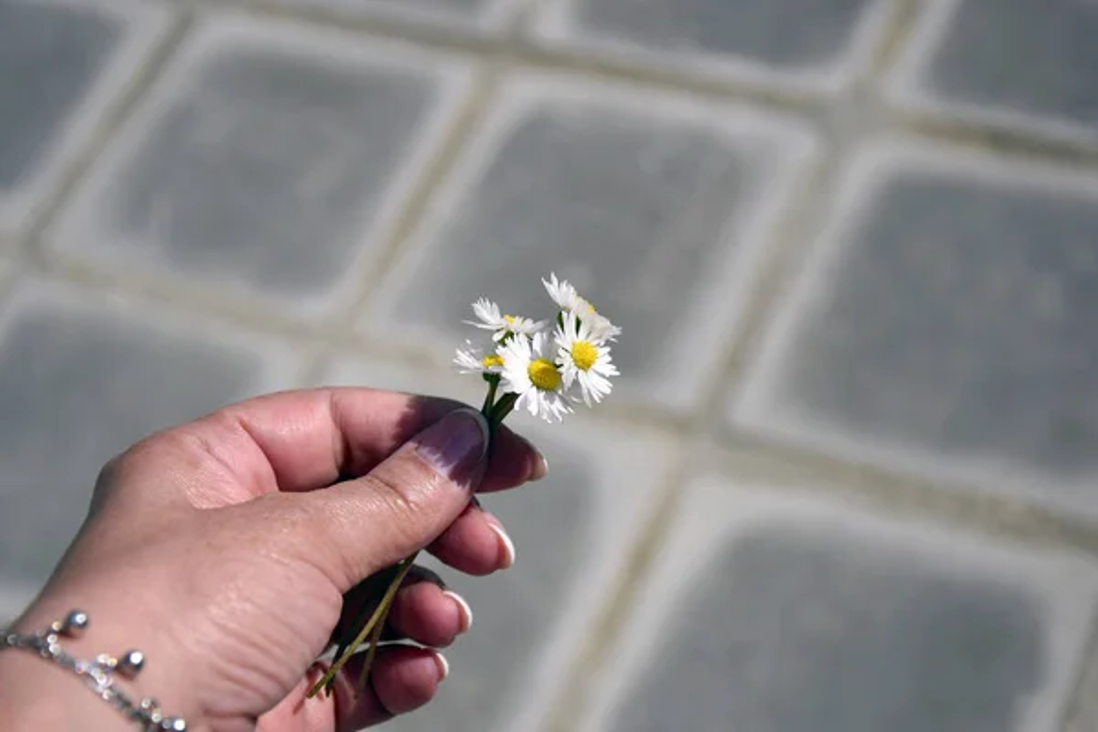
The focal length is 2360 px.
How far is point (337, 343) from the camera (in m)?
0.601
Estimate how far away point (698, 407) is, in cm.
57.6
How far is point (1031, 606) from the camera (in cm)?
53.3
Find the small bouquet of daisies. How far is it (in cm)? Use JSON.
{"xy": [522, 385], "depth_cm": 43.4}
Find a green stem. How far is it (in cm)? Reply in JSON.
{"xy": [399, 575], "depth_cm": 45.2}
